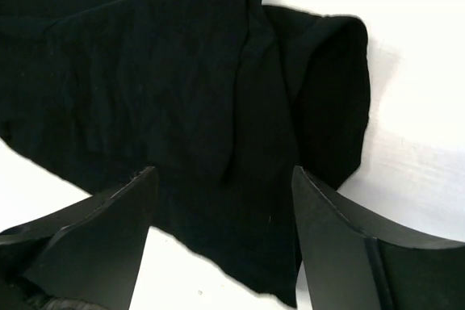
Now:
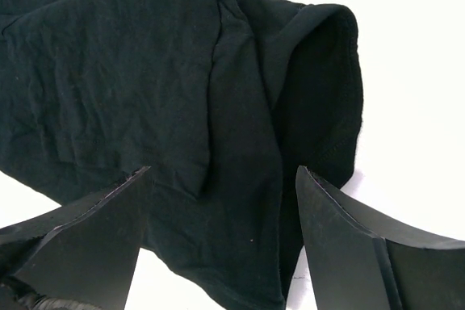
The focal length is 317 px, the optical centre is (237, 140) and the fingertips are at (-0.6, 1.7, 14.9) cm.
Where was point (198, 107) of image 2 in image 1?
[224, 101]
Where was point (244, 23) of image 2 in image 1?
[269, 29]
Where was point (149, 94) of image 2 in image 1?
[179, 90]
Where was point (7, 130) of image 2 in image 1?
[39, 121]
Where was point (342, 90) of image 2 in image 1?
[353, 90]
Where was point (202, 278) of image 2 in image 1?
[220, 255]
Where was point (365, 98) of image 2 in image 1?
[372, 99]
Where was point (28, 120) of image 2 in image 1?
[60, 113]
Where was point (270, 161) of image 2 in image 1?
[288, 150]
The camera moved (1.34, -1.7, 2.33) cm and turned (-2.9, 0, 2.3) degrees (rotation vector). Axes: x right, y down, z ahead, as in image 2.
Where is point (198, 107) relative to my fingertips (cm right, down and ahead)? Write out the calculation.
Match in image 1: (224, 101)
Lens distortion: small
With the camera's turn undone = (224, 101) rotated by (2.9, 0, -2.3) degrees = (222, 85)
Disparity in x = 222 - 198 = 24 px
Pixels from centre = 222 - 237 = -15 px
Depth = (focal length * move right - pixels from centre * move ahead) / disparity = (317 * 1.34 - (-15) * 2.33) / 24 = (424.78 - (-34.95)) / 24 = 459.73 / 24 = 19.2 cm
Right of the camera = (x - centre x) * depth / focal length = (198 - 237) * 19.2 / 317 = -2.4 cm
Down from the camera = (y - centre y) * depth / focal length = (107 - 140) * 19.2 / 317 = -2.0 cm
Offset = (right, down, depth) - fingertips = (-2.4, -2.0, 19.2) - (-0.6, 1.7, 14.9) = (-1.8, -3.7, 4.3) cm
Between the fingers? no
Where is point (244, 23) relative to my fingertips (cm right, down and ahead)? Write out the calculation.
Match in image 1: (269, 29)
Lens distortion: small
With the camera's turn undone = (269, 29) rotated by (2.9, 0, -2.3) degrees = (265, 9)
Disparity in x = 265 - 244 = 21 px
Pixels from centre = 265 - 237 = 28 px
Depth = (focal length * move right - pixels from centre * move ahead) / disparity = (317 * 1.34 - 28 * 2.33) / 21 = (424.78 - 65.24) / 21 = 359.54 / 21 = 17.1 cm
Right of the camera = (x - centre x) * depth / focal length = (244 - 237) * 17.1 / 317 = 0.4 cm
Down from the camera = (y - centre y) * depth / focal length = (23 - 140) * 17.1 / 317 = -6.3 cm
Offset = (right, down, depth) - fingertips = (0.4, -6.3, 17.1) - (-0.6, 1.7, 14.9) = (1.0, -8.0, 2.2) cm
Between the fingers? no
